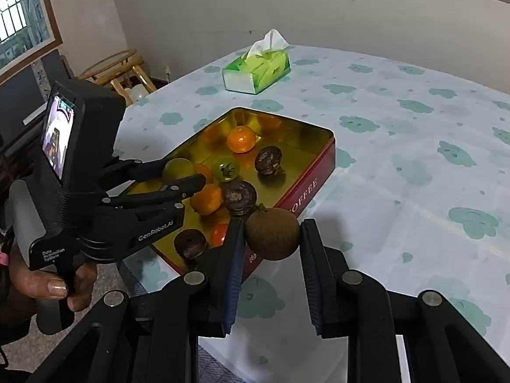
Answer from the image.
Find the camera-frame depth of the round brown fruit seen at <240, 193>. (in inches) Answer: Estimated at 11.8 inches.
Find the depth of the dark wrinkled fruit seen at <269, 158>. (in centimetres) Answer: Roughly 33.9 centimetres.
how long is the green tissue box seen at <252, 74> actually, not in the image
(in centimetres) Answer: It measures roughly 15.6 centimetres.
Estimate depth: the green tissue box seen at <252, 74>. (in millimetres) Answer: Somewhere near 527 millimetres.
